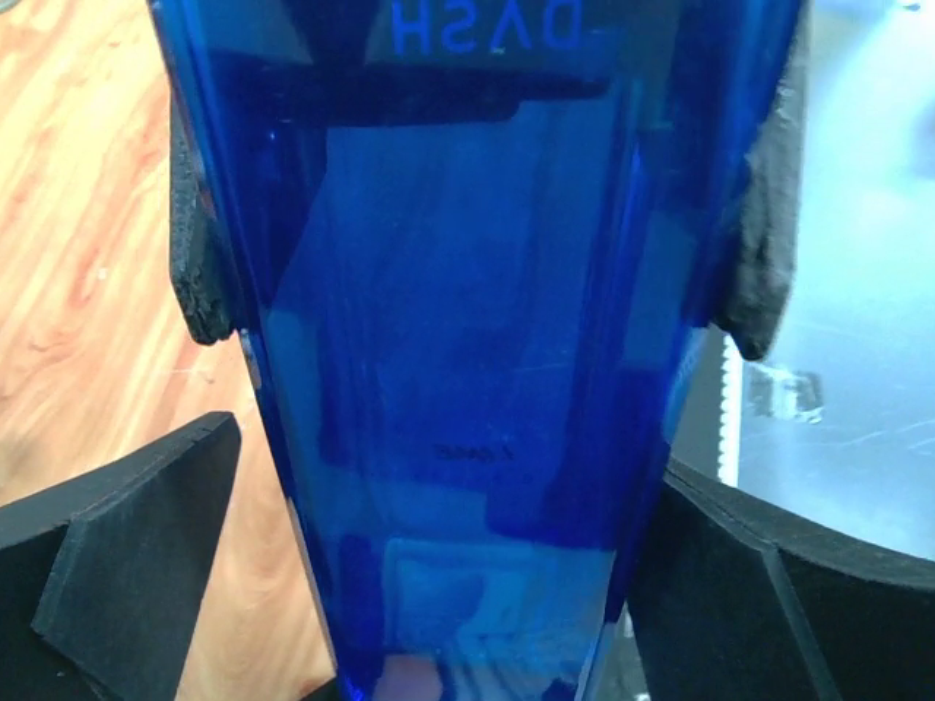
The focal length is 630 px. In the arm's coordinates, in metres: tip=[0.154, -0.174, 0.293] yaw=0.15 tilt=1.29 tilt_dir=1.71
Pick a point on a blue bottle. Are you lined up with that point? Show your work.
Blue bottle: at (472, 154)
Where the gripper would land if lowered straight down: (414, 435)
Offset right in the picture ≈ 0.003 m
Offset up in the picture ≈ 0.004 m
Picture right, in the arm's axes = (cos(yaw), sin(yaw)) = (cos(0.15), sin(0.15)) = (0.989, 0.149)
Picture up, in the arm's axes = (-sin(yaw), cos(yaw)) = (-0.149, 0.989)
Move = offset right × picture right + offset up × picture up = 0.003 × (0.989, 0.149) + 0.004 × (-0.149, 0.989) = (0.002, 0.004) m
Goal = tip + move = (0.154, -0.174) + (0.002, 0.004) = (0.156, -0.170) m
Length of the move = √(0.002² + 0.004²) = 0.004 m
Lined up (within 0.02 m)? 0.004 < 0.02, so yes
